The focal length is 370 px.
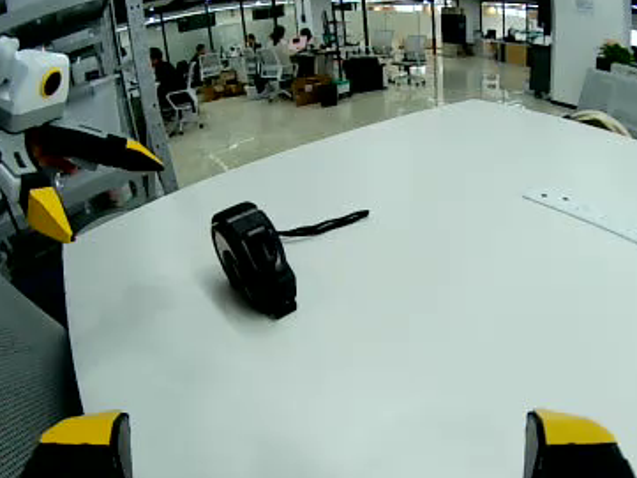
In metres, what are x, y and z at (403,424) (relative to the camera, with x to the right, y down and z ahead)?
(0.056, 0.124, 0.223)

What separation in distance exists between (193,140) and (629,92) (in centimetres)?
405.9

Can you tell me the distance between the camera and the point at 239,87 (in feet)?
18.724

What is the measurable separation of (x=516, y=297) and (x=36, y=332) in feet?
1.577

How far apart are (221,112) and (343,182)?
16.637ft

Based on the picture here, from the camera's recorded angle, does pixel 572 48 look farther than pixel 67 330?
Yes

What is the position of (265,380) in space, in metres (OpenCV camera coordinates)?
(-0.041, 0.108, 0.270)

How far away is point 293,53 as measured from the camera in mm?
4992

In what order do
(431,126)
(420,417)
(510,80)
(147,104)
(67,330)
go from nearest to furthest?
1. (420,417)
2. (67,330)
3. (431,126)
4. (147,104)
5. (510,80)

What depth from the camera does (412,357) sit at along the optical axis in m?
0.273

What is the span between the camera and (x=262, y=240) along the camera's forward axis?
0.318 meters

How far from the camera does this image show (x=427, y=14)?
5.487 meters

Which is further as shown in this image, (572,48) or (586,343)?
(572,48)

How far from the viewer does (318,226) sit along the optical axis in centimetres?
45.0

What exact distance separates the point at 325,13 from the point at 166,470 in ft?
20.527

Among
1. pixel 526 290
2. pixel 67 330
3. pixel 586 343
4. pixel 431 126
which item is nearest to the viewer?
pixel 586 343

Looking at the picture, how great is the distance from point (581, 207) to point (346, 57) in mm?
5294

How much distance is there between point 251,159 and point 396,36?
4.046 metres

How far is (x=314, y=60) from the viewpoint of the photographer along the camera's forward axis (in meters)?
4.838

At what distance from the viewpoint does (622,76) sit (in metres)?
0.831

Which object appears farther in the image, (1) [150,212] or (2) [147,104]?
(2) [147,104]

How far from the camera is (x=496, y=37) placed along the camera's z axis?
5225 millimetres

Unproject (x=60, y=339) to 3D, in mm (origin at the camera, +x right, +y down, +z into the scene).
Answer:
(-287, 110, 331)
